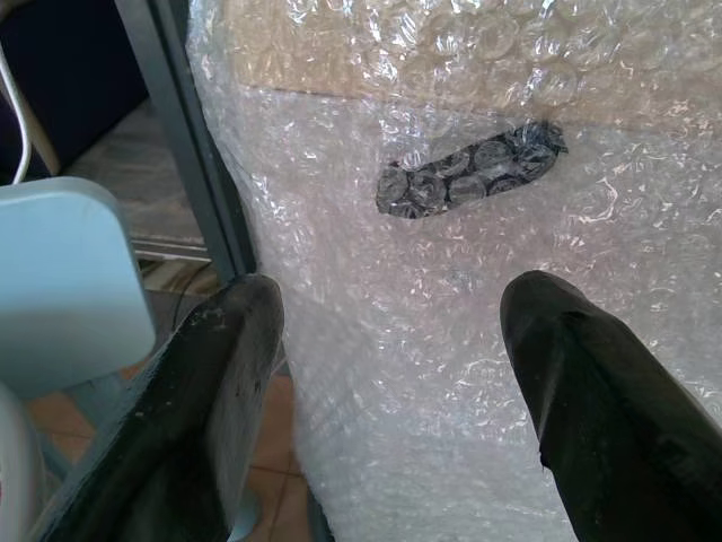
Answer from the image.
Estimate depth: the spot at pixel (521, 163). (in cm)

Roughly 12.1 centimeters.

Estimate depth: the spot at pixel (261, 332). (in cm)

Roughly 8.9 centimeters.

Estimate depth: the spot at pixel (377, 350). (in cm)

Roughly 17.8 centimeters.

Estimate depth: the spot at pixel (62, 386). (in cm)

Roughly 40.8 centimeters.

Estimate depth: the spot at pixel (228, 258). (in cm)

Roughly 92.0 centimeters.

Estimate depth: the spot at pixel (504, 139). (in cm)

Roughly 11.9 centimeters.

